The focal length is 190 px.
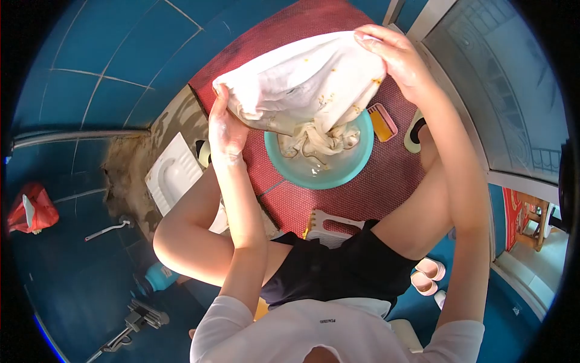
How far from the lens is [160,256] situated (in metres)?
0.294

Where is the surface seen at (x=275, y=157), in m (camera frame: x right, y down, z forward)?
(-0.044, -0.087, 0.576)

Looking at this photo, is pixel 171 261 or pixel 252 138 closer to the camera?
pixel 171 261

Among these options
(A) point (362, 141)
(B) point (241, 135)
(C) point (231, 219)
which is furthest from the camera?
(A) point (362, 141)

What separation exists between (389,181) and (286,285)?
532mm

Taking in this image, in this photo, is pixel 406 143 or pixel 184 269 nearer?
pixel 184 269

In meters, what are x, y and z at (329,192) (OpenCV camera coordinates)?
(0.150, 0.027, 0.696)

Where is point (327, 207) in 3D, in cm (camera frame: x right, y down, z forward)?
(14.5, 8.6, 70.8)

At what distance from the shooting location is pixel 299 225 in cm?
73.1

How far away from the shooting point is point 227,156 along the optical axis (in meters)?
0.284

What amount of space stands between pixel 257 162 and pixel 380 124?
1.607 ft

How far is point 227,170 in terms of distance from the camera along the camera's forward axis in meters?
0.294

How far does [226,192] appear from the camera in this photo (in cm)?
31.9

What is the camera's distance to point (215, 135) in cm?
25.4

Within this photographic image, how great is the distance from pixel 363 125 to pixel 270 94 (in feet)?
1.230

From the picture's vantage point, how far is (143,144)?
0.779 m

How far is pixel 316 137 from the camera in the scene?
1.708 feet

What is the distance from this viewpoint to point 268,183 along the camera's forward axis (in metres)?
0.737

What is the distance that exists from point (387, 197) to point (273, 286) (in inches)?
21.02

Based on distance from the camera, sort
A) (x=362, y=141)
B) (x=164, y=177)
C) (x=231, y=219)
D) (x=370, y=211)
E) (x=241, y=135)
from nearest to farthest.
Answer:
(x=241, y=135)
(x=231, y=219)
(x=362, y=141)
(x=370, y=211)
(x=164, y=177)

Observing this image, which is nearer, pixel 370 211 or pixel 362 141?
pixel 362 141

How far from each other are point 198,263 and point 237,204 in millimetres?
139

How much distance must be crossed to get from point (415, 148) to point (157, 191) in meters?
1.210
